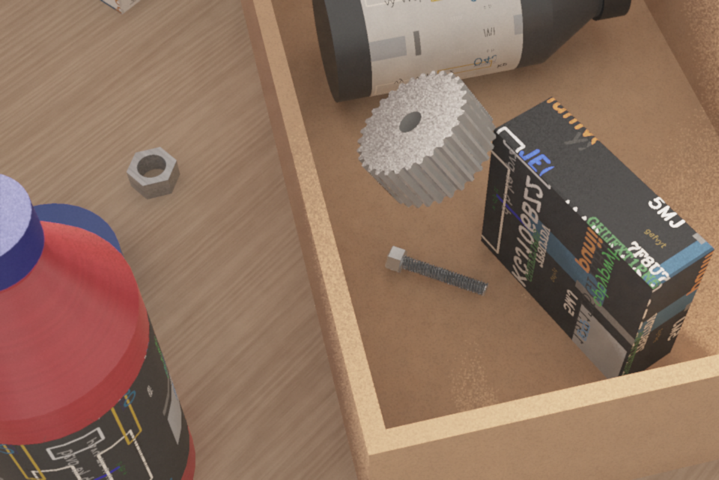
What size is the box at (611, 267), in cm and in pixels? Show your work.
Actual size: about 9.6 cm
Opposite edges: (490, 154), (678, 330)
Apparent size = sqrt((678 - 490)^2 + (330 - 154)^2) = 258 px
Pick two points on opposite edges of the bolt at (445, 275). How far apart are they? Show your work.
Actual size: about 4.2 cm
Opposite edges: (387, 256), (486, 289)
Apparent size = sqrt((486 - 387)^2 + (289 - 256)^2) = 104 px
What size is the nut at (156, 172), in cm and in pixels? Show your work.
Actual size: about 2.2 cm
Opposite edges: (129, 179), (177, 167)
Apparent size = sqrt((177 - 129)^2 + (179 - 167)^2) = 49 px
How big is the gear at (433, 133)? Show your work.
Actual size: about 4.6 cm
Opposite edges: (380, 183), (474, 96)
Apparent size = sqrt((474 - 380)^2 + (183 - 96)^2) = 128 px
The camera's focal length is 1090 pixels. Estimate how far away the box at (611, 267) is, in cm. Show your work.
Distance = focal length * actual size / apparent size = 1090 * 9.6 / 258 = 40.6 cm
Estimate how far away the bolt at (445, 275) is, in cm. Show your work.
Distance = focal length * actual size / apparent size = 1090 * 4.2 / 104 = 44.0 cm
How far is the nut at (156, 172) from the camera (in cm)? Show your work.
Distance = focal length * actual size / apparent size = 1090 * 2.2 / 49 = 48.9 cm
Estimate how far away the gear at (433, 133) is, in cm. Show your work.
Distance = focal length * actual size / apparent size = 1090 * 4.6 / 128 = 39.2 cm
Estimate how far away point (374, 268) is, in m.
0.453
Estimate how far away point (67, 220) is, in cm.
45.1
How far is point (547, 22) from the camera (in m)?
0.474
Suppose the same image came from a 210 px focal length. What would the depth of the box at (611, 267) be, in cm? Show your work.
Distance = focal length * actual size / apparent size = 210 * 9.6 / 258 = 7.8 cm
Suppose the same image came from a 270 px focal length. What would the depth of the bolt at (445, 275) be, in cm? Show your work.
Distance = focal length * actual size / apparent size = 270 * 4.2 / 104 = 10.9 cm
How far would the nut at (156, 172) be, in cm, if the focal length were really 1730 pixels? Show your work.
Distance = focal length * actual size / apparent size = 1730 * 2.2 / 49 = 77.7 cm
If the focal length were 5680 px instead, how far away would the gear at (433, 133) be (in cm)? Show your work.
Distance = focal length * actual size / apparent size = 5680 * 4.6 / 128 = 204.1 cm
